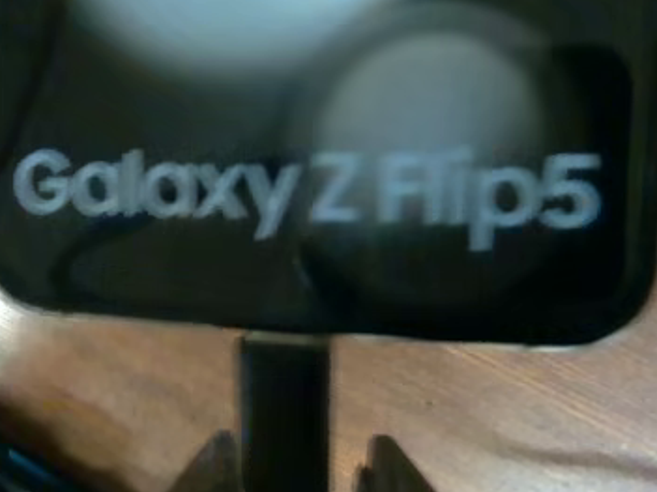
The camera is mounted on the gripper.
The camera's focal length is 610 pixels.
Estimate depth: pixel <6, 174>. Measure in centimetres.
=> about 6.2 cm
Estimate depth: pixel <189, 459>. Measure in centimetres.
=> about 30.1 cm
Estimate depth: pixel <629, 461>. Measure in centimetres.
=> about 25.8 cm
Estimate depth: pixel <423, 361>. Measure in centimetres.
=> about 27.0 cm
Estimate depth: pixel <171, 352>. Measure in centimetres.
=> about 29.5 cm
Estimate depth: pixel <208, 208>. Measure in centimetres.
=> about 6.0 cm
